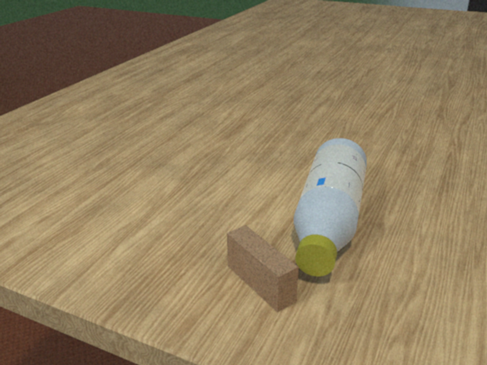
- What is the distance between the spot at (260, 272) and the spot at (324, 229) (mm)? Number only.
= 61
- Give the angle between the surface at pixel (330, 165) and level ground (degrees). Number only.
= 9
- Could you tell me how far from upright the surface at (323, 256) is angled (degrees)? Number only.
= 0
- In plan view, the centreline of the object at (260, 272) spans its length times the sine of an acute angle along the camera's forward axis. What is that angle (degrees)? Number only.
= 54
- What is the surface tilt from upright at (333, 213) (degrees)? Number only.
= 59
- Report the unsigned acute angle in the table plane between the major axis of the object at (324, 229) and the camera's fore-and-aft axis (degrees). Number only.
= 17
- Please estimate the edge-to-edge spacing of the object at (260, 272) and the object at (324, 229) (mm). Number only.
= 12
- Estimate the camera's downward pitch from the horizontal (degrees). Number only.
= 30
